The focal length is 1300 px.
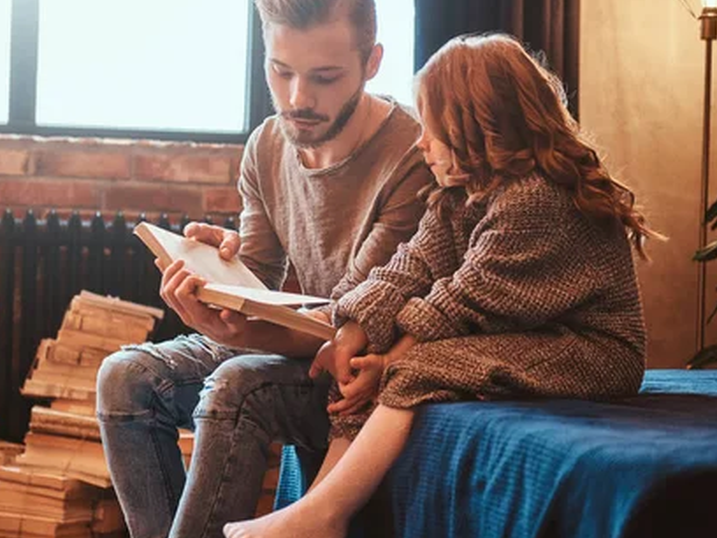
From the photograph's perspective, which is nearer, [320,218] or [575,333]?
[575,333]

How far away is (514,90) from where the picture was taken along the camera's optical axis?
1815 millimetres

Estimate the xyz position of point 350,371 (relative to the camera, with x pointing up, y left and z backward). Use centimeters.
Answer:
(-14, 1, -177)

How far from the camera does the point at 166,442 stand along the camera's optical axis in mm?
2049

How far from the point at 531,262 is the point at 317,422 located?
18.3 inches

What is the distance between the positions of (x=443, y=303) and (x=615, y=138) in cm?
221

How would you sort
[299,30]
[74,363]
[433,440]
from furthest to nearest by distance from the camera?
[74,363], [299,30], [433,440]

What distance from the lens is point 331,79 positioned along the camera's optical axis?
6.83ft

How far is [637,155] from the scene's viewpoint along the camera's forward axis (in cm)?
380

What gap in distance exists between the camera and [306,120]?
208 centimetres

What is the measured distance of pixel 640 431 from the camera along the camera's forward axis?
1.38 meters

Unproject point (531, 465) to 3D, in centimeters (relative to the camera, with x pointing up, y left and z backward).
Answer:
(-20, -18, -137)

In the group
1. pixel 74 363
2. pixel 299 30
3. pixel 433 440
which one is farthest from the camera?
pixel 74 363

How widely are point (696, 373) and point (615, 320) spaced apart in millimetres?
616

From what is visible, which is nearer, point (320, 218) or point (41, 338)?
point (320, 218)

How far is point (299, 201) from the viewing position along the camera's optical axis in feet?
7.19

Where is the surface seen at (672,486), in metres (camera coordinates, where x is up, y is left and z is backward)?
(-0.19, -0.28, -1.17)

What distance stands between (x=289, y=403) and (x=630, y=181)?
2.13 meters

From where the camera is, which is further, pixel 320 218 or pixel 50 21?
pixel 50 21

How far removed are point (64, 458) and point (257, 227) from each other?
100 centimetres

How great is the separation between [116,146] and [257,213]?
1294 mm

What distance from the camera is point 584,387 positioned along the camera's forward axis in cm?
173

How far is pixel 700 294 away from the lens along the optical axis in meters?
3.66
